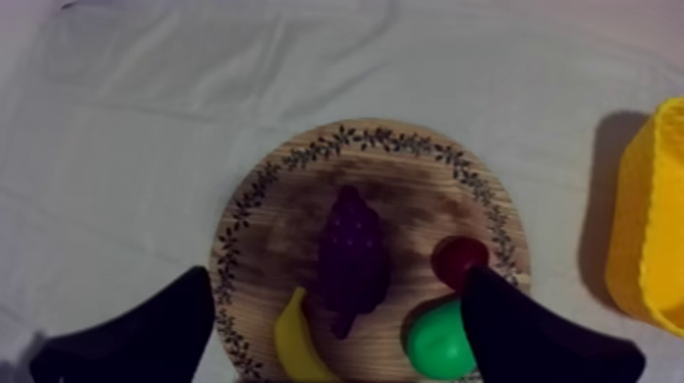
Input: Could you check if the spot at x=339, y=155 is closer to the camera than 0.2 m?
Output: no
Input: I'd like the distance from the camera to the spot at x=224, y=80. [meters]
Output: ~0.421 m
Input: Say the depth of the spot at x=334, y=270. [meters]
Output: ~0.321 m
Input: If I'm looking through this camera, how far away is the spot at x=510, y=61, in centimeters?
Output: ~39.9 cm
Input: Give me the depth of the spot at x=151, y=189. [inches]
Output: ~15.8 in
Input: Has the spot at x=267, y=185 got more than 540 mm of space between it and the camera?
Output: no
